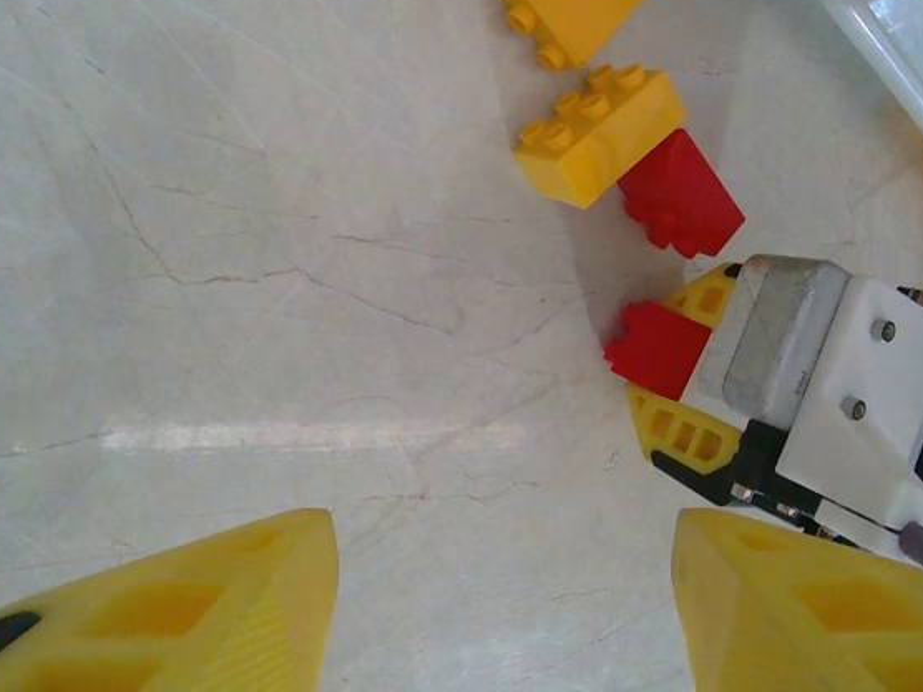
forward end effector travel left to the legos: 13.7 centimetres
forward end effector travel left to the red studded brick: 15.0 centimetres
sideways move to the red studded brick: Right: 6.2 centimetres
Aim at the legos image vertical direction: Up
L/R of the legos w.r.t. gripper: Right
